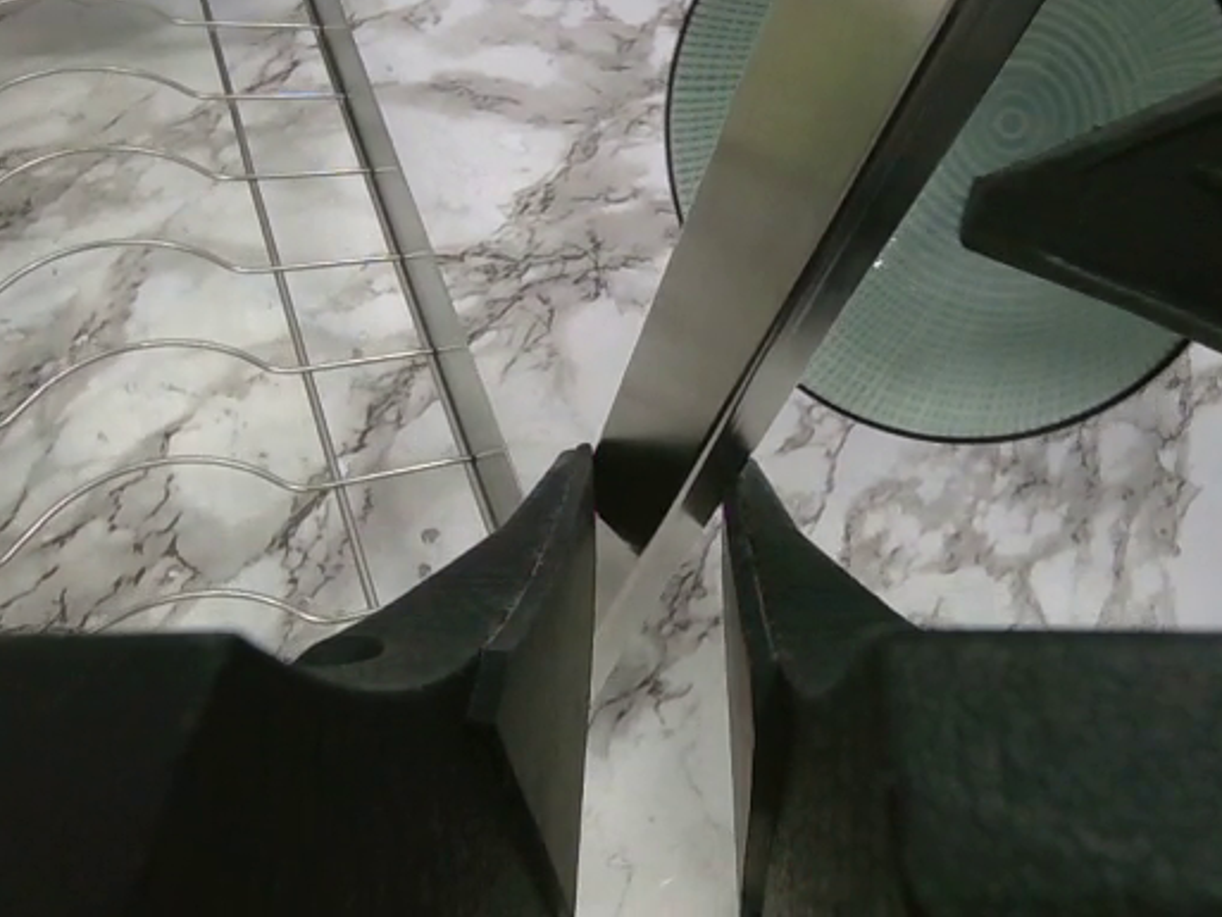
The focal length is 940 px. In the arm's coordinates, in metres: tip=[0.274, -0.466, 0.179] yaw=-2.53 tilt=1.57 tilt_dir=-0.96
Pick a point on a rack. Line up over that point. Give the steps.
Rack: pixel (213, 418)
Going straight down, the gripper lands at: (497, 767)
Offset right in the image ~ -0.106 m
Offset up in the image ~ 0.095 m
Image right, in the arm's axes = (cos(yaw), sin(yaw)) = (cos(-2.53), sin(-2.53)) = (-0.819, -0.574)
Image up, in the arm's axes = (-sin(yaw), cos(yaw)) = (0.574, -0.819)
Move = offset right * image right + offset up * image up = -0.106 * (-0.819, -0.574) + 0.095 * (0.574, -0.819) = (0.141, -0.017) m
Target = tip + move = (0.274, -0.466) + (0.141, -0.017) = (0.415, -0.483) m
Distance to move = sqrt(0.141**2 + (-0.017)**2) = 0.142 m
Lined up to begin with (within 0.02 m)? 0.142 >= 0.02, so no
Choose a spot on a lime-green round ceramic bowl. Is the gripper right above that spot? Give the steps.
Lime-green round ceramic bowl: pixel (954, 346)
Going straight down, the gripper lands at: (497, 767)
Offset right in the image ~ 0.055 m
Offset up in the image ~ 0.037 m
Image right, in the arm's axes = (cos(yaw), sin(yaw)) = (cos(-2.53), sin(-2.53)) = (-0.819, -0.574)
Image up, in the arm's axes = (-sin(yaw), cos(yaw)) = (0.574, -0.819)
Move = offset right * image right + offset up * image up = 0.055 * (-0.819, -0.574) + 0.037 * (0.574, -0.819) = (-0.024, -0.062) m
Target = tip + move = (0.274, -0.466) + (-0.024, -0.062) = (0.250, -0.528) m
Distance to move = sqrt((-0.024)**2 + (-0.062)**2) = 0.066 m
Lined up (within 0.02 m)? 0.066 >= 0.02, so no
